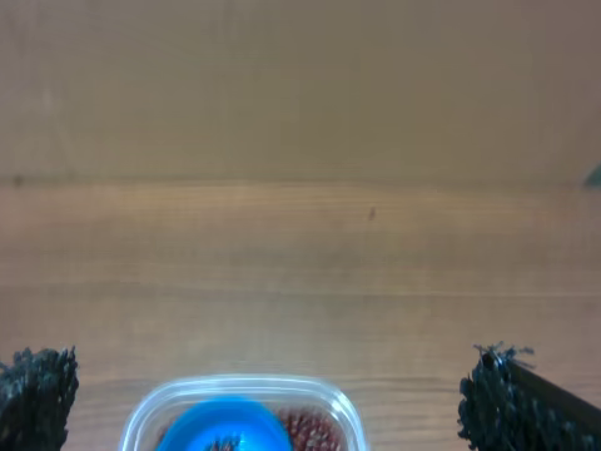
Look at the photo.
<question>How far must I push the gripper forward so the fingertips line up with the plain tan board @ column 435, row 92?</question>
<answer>37.4 cm</answer>
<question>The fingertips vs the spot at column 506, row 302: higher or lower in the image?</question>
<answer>lower</answer>
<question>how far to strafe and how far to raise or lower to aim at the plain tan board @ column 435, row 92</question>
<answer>16.4 cm right, then 2.1 cm up</answer>
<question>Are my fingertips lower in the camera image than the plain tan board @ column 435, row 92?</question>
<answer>yes</answer>
